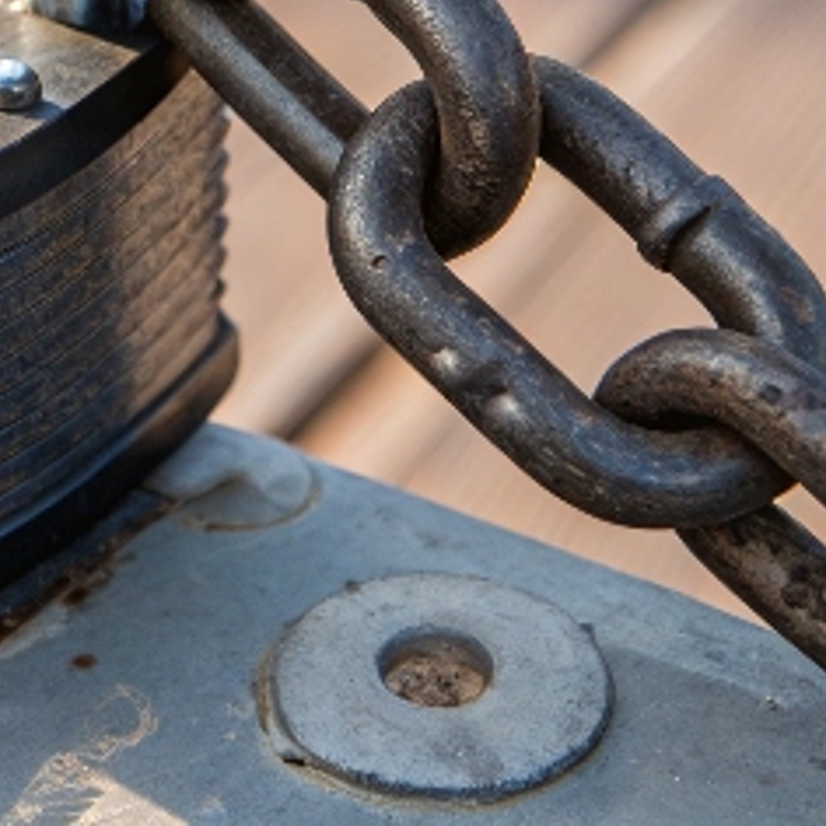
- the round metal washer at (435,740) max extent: 22 mm.
